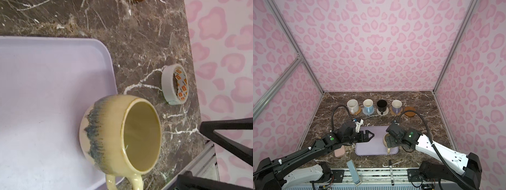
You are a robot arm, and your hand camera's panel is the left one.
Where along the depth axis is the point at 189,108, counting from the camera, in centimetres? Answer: About 58.5 centimetres.
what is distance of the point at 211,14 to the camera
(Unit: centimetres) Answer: About 67.7 centimetres.
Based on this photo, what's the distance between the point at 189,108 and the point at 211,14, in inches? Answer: About 11.6 inches.
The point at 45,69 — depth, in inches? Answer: About 9.0 inches.
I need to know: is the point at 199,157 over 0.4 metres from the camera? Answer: Yep.
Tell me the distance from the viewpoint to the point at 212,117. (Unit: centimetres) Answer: About 70.8 centimetres.
